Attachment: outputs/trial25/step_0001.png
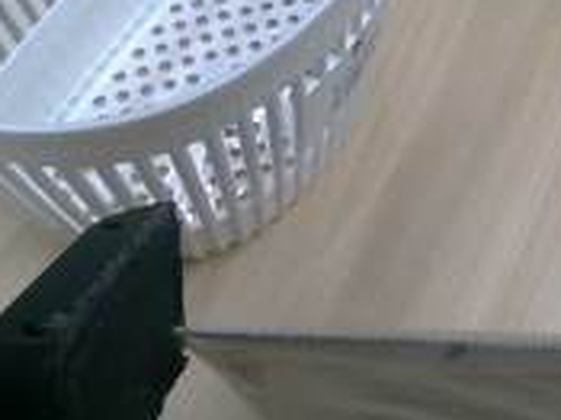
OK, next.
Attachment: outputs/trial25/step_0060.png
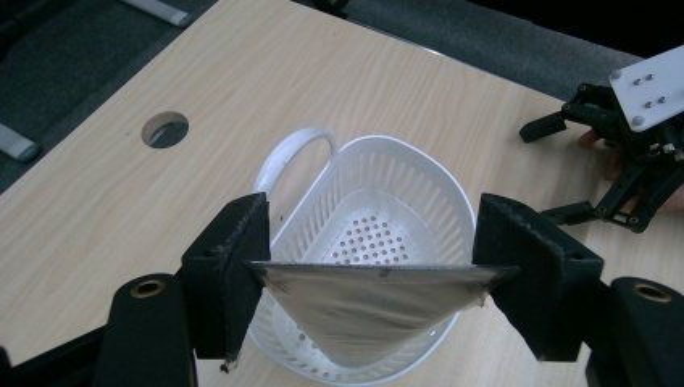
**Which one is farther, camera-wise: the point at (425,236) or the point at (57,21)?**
Looks like the point at (57,21).

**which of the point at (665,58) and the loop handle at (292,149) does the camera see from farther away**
The point at (665,58).

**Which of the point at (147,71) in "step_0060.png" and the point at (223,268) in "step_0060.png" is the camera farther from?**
The point at (147,71) in "step_0060.png" is deeper.

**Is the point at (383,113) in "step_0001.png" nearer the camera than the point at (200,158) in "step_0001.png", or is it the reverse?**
The nearer one is the point at (200,158) in "step_0001.png".

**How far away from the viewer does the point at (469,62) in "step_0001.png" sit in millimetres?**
The depth is 258 mm.

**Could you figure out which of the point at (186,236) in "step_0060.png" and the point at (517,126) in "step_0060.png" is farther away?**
Looks like the point at (517,126) in "step_0060.png".

